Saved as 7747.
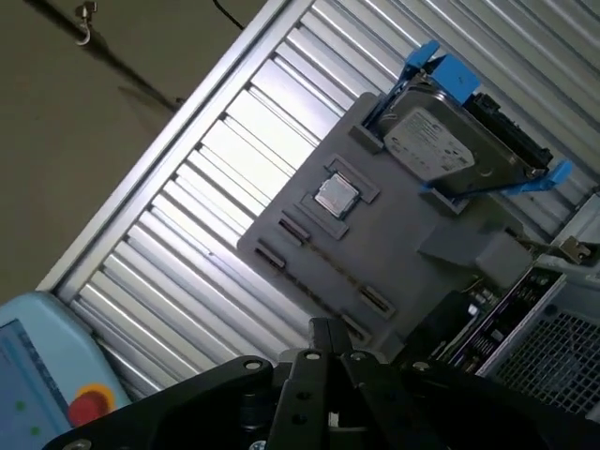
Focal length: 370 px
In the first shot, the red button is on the left.
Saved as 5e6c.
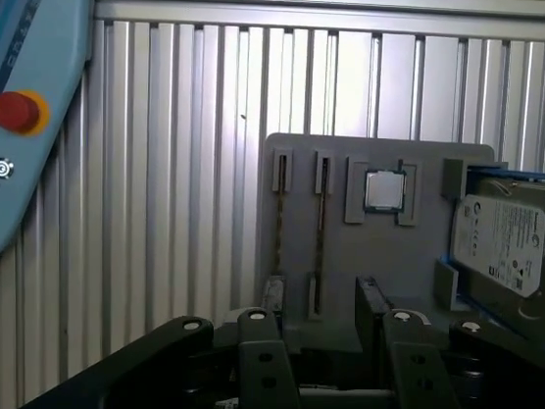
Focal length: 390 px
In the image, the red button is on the left.
